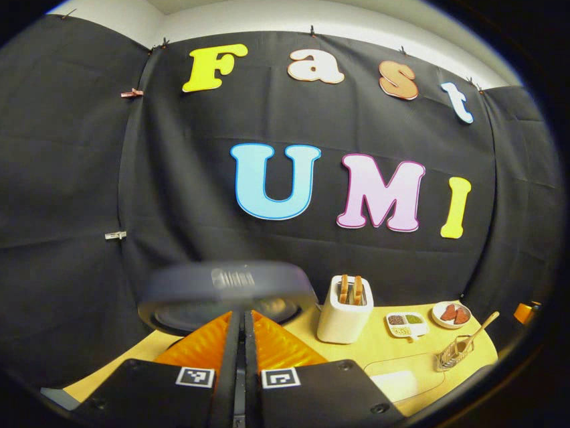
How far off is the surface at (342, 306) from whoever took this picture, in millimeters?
About 504 millimeters.
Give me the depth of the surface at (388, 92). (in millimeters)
It's 688 millimeters away.
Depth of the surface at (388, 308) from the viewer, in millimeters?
706 millimeters or so.
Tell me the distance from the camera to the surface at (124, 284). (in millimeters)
Around 703 millimeters.
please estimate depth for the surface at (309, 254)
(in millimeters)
Roughly 783 millimeters from the viewpoint.
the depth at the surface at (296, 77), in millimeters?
That's 717 millimeters.
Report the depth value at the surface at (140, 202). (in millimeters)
Approximately 748 millimeters.
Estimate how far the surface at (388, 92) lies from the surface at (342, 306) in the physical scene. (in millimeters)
Best guess: 915 millimeters.
